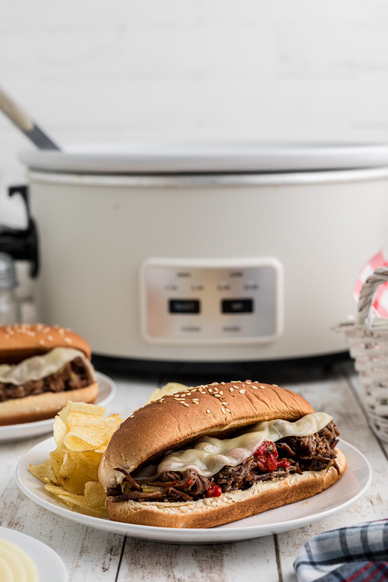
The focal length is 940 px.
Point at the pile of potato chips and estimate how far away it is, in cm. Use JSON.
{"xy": [78, 456], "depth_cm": 60.5}
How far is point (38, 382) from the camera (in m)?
0.77
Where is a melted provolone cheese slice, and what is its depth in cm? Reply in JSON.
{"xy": [238, 445], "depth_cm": 59.7}
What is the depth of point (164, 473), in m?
0.56
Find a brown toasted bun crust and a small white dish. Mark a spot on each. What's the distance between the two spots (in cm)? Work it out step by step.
Brown toasted bun crust: at (222, 503), depth ≈ 57.1 cm
Small white dish: at (217, 533), depth ≈ 54.0 cm
Offset across the image ≈ 1.1 cm
Depth offset = 57.1 - 54.0 = 3.1 cm
Straight-line distance = √(offset across the image² + depth offset²) = √(1.1² + 3.1²) = 3.3 cm
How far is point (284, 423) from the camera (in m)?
0.62
